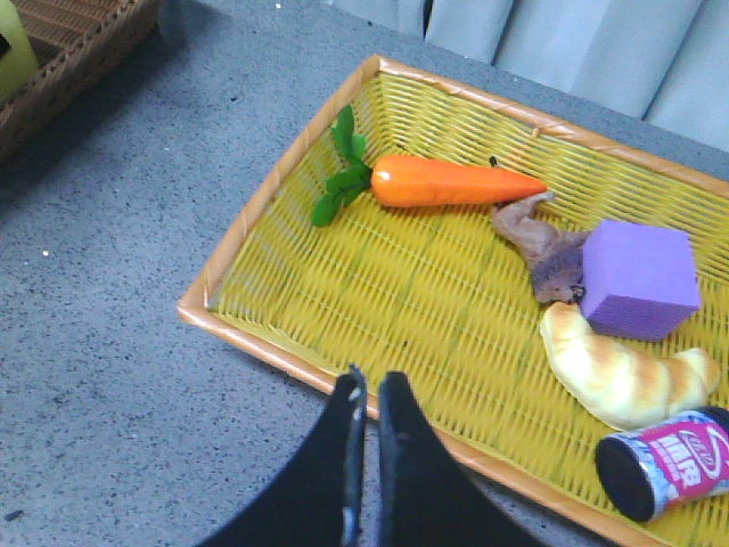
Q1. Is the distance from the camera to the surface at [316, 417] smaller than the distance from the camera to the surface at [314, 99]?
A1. yep

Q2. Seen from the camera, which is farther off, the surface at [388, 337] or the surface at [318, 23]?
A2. surface at [318, 23]

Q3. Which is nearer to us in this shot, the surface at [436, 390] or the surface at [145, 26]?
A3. surface at [436, 390]

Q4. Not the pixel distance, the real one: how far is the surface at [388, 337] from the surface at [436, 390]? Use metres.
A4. 0.048

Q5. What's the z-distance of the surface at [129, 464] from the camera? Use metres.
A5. 0.330

